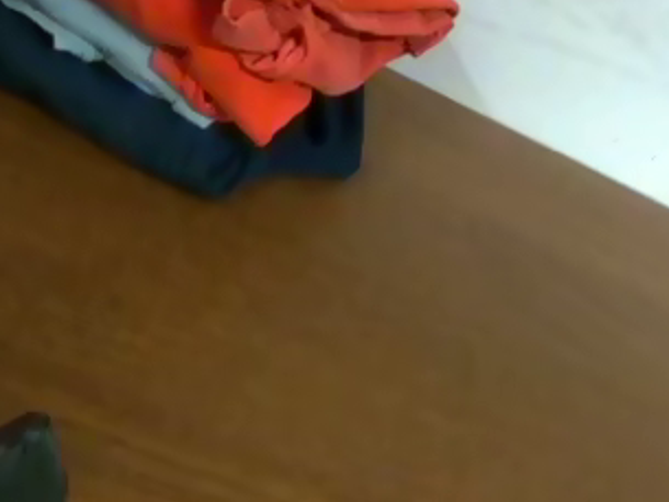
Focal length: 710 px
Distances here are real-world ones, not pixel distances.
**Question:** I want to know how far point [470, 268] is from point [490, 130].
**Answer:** ~0.189 m

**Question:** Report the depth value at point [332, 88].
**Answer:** ~0.386 m

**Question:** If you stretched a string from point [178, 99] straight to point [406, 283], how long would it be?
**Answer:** ~0.150 m

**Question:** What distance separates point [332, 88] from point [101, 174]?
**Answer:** ~0.125 m

